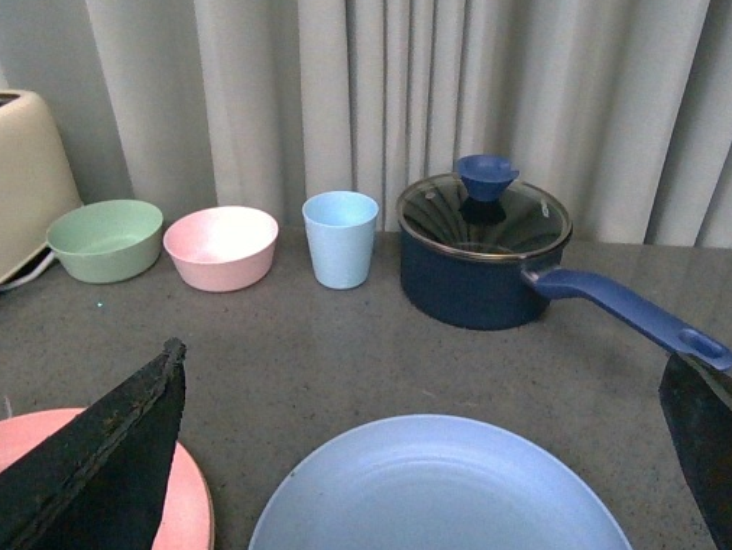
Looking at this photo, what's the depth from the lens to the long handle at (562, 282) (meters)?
0.473 meters.

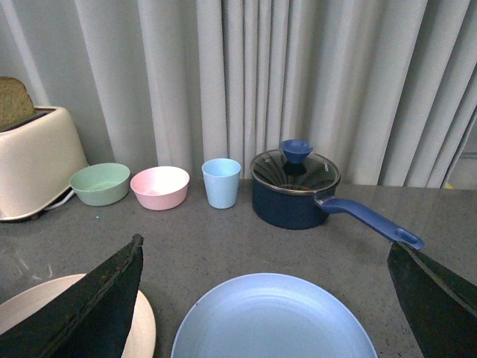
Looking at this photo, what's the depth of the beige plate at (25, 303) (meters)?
0.372 meters.

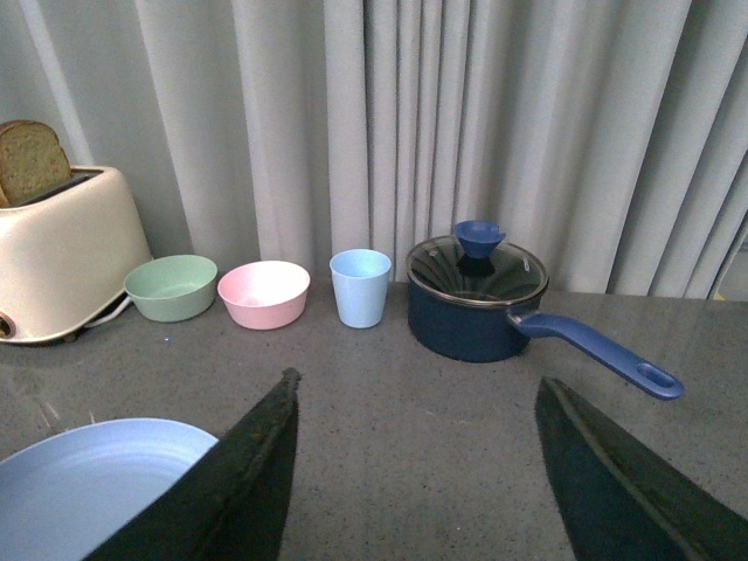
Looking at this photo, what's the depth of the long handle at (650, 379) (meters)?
0.374 meters.

